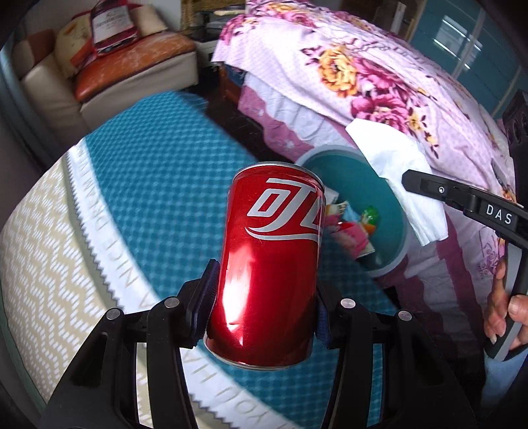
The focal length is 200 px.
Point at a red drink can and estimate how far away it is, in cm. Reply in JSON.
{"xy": [261, 325], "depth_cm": 7.1}
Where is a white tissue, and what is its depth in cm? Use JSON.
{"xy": [391, 152], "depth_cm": 14.0}
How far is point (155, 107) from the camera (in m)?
0.283
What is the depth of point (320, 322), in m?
0.077
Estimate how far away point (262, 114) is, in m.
0.614
